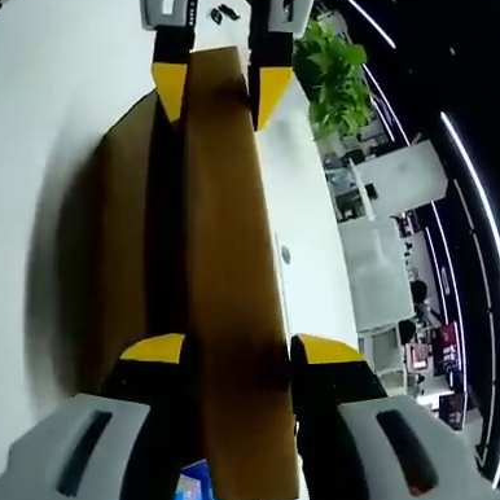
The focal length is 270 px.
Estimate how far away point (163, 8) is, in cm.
12.1
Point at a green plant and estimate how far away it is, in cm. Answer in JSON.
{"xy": [334, 79], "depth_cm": 60.9}
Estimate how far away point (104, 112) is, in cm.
27.3
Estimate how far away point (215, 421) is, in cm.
8.6
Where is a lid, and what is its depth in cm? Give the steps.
Position in the image: (223, 223)
Opposite edges: (188, 282), (276, 271)
Apparent span = √((276 - 188)² + (282 - 271)²) = 89 px
Actual span ≈ 3.8 cm
Distance = focal length · actual span / apparent span = 270 · 3.8 / 89 = 11.5 cm
